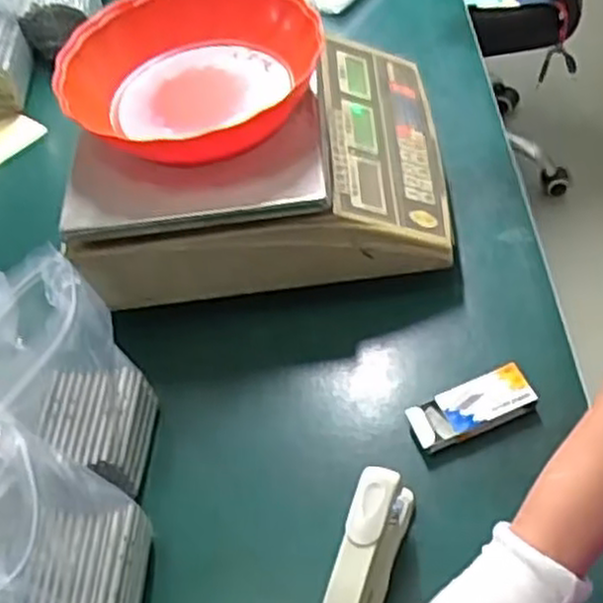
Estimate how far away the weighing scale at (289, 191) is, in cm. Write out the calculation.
Edges: (60, 216), (444, 166)
Actual span: about 34.9 cm
Span in pixels = sqrt((444 - 60)^2 + (216 - 166)^2) = 387 px
Focal length: about 780 px
Distance = focal length * actual span / span in pixels = 780 * 34.9 / 387 = 70.3 cm
